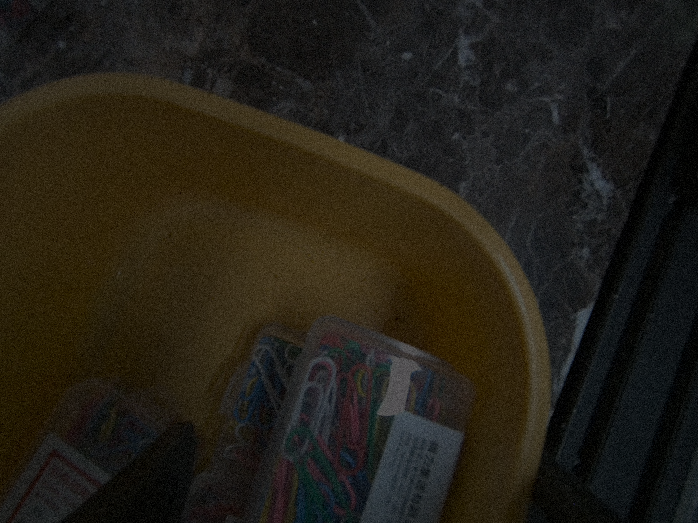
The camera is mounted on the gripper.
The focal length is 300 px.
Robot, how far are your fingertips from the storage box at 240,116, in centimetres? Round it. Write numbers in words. Nine centimetres
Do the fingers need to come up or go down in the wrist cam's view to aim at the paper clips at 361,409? Up
